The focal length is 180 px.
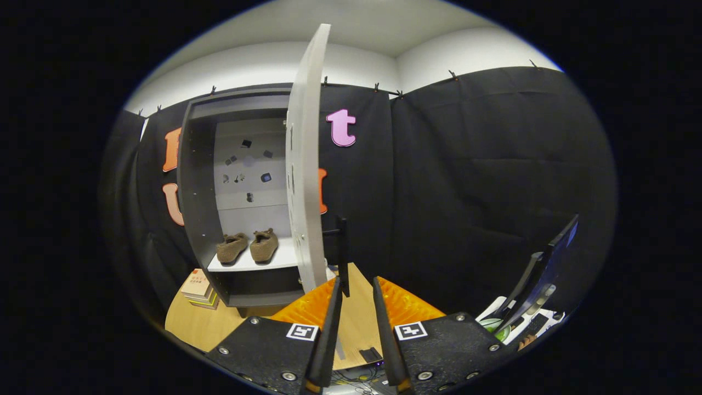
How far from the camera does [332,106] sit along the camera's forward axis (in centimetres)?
80.9

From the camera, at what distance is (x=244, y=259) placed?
0.473 m

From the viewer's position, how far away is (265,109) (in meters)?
0.422

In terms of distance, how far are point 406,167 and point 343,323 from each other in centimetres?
92.9

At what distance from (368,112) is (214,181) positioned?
0.879 metres

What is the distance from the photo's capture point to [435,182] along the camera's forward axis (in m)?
0.828

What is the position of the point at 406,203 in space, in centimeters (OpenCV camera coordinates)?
(28.6, -0.7, 100.4)

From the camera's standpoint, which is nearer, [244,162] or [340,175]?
[244,162]

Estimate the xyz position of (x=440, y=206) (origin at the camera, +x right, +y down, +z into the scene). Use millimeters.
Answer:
(414, 7, 821)

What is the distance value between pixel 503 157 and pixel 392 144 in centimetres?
61.9

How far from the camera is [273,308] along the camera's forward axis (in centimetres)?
58.8

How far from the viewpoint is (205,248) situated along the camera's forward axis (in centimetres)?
40.4

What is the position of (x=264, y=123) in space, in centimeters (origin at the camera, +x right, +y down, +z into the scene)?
(-39.1, -39.8, 61.7)

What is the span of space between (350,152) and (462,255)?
32.52 inches

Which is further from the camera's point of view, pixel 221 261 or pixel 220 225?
pixel 220 225

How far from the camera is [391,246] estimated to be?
1.136 meters

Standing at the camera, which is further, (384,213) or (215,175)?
(384,213)

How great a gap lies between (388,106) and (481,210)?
0.807 metres

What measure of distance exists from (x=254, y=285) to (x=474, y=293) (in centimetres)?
101.6

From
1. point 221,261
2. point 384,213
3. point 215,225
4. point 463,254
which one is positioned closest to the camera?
point 221,261

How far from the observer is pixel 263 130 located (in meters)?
0.625

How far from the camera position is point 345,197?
0.961 metres

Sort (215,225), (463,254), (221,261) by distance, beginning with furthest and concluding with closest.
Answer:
1. (463,254)
2. (215,225)
3. (221,261)
